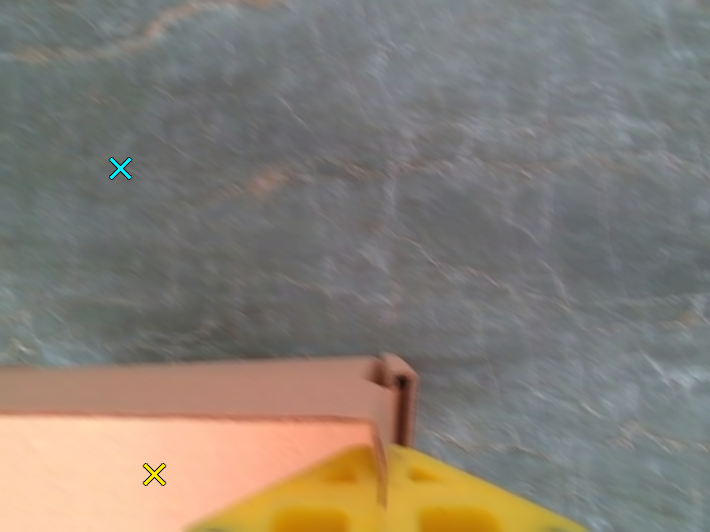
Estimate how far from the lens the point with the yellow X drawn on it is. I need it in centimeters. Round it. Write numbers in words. eleven centimetres
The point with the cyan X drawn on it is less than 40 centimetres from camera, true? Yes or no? yes
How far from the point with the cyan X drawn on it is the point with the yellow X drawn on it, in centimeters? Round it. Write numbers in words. twenty-one centimetres
